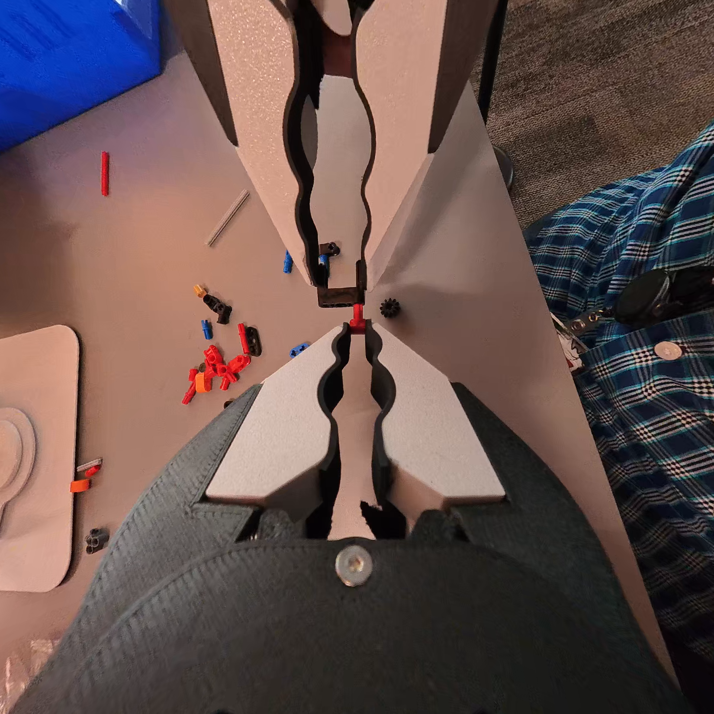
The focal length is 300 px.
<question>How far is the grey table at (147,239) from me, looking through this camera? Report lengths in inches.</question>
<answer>Looks like 10.7 in.</answer>
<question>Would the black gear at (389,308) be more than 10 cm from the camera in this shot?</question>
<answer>Yep.</answer>
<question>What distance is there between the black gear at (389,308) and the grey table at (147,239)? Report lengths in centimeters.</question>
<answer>Close to 23.6 cm.</answer>
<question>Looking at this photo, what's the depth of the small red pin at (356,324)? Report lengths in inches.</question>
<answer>It's 5.8 in away.</answer>
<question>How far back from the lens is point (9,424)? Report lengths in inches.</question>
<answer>Depth: 10.7 in.</answer>
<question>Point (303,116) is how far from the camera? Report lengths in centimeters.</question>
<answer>The camera is 11.9 cm from point (303,116).</answer>
